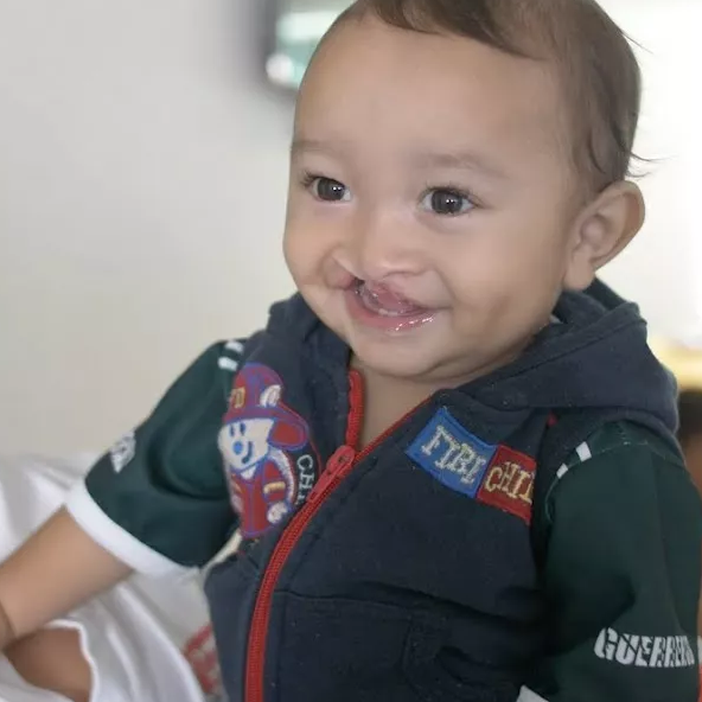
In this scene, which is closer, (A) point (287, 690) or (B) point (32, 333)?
(A) point (287, 690)

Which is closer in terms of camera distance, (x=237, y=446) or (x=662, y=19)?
(x=237, y=446)

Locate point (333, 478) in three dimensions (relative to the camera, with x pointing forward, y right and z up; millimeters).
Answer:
(632, -10, -75)

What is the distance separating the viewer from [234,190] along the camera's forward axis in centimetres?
163

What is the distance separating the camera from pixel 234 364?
0.75m

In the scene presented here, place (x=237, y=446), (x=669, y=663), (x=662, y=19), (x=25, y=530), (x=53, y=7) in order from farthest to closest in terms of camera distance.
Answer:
1. (x=662, y=19)
2. (x=53, y=7)
3. (x=25, y=530)
4. (x=237, y=446)
5. (x=669, y=663)

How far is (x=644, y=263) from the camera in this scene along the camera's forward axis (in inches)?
76.4

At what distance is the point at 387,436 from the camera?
0.63m

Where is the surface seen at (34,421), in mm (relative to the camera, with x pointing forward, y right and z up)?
(1530, -448, -100)

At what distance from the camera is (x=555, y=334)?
64cm

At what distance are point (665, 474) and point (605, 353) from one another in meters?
0.08

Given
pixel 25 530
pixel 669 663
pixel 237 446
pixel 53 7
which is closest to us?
pixel 669 663

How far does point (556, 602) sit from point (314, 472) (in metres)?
0.16

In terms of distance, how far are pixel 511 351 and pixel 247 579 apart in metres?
0.21

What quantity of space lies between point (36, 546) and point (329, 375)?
0.84 feet

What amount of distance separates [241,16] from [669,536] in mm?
1211

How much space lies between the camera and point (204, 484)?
0.75 m

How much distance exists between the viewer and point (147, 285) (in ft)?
5.16

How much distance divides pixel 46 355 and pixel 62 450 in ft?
0.48

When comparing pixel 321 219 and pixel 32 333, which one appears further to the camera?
pixel 32 333

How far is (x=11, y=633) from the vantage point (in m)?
0.74

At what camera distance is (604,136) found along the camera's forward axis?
1.94 ft

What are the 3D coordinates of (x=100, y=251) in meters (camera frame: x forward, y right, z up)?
(1.53, -0.36, 0.14)
